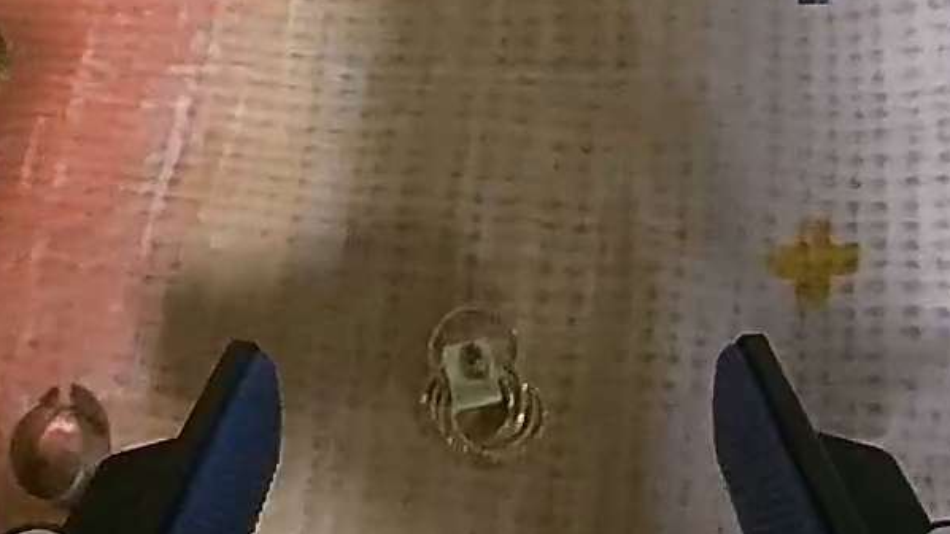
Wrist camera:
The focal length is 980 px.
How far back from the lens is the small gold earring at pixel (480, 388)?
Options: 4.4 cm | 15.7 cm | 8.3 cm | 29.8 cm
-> 15.7 cm
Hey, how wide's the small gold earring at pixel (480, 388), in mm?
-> 17 mm.
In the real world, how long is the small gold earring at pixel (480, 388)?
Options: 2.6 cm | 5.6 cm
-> 2.6 cm
